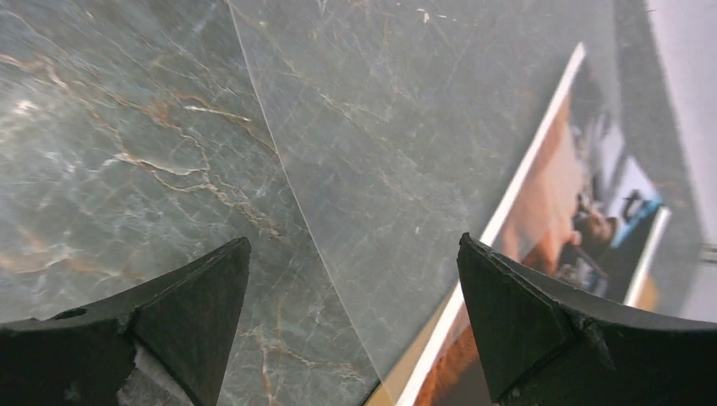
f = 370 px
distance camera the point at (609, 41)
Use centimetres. 42.1 cm
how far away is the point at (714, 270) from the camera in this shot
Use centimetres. 62.6 cm
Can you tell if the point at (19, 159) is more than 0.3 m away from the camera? no
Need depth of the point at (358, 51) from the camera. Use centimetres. 24.1 cm
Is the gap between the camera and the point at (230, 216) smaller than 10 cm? no
